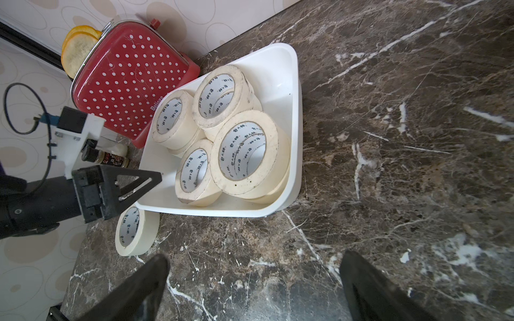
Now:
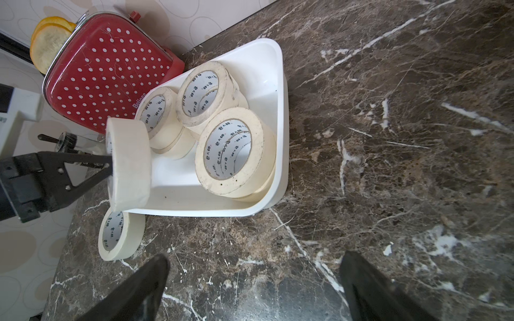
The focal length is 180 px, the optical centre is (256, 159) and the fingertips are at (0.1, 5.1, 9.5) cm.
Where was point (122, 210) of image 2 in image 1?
[138, 208]
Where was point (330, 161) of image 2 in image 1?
[345, 165]
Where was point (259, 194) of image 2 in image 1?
[273, 196]
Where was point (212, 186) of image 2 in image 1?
[226, 186]
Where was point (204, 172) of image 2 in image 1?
[219, 173]
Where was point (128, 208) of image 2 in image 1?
[144, 206]
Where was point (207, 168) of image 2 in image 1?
[221, 169]
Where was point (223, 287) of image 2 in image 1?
[235, 287]
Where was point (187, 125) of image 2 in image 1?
[203, 126]
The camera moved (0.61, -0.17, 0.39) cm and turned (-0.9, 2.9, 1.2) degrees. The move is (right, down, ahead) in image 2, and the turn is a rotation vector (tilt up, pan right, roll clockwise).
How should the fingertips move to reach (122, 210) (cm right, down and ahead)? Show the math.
In image 1: (138, 208)
Lens distortion: small
Corrected for the turn = (138, 208) rotated by (0.9, -2.9, -1.2) degrees = (126, 209)
Shift in x = 126 − 122 = 4 px, too small to triangulate
Estimated depth ≈ 22.9 cm
Right of the camera ≈ -17.1 cm
Down from the camera ≈ 6.1 cm
Offset = (right, down, depth) − fingertips = (-17.1, 6.1, 22.9) − (0.1, 5.1, 9.5) = (-17.2, 1.0, 13.4) cm
If I closed now, would that point be between the fingertips? no
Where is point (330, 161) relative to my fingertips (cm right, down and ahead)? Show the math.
In image 1: (345, 165)
Lens distortion: small
Corrected for the turn = (345, 165) rotated by (0.9, -2.9, -1.2) degrees = (334, 160)
Shift in x = 334 − 330 = 4 px, too small to triangulate
Estimated depth ≈ 24.7 cm
Right of the camera = (x − centre x) × depth ÷ focal length = (330 − 256) × 24.7 ÷ 180 = 10.2 cm
Down from the camera = (y − centre y) × depth ÷ focal length = (161 − 159) × 24.7 ÷ 180 = 0.3 cm
Offset = (right, down, depth) − fingertips = (10.2, 0.3, 24.7) − (0.1, 5.1, 9.5) = (10.1, -4.8, 15.2) cm
If I closed now, would that point be between the fingertips? no
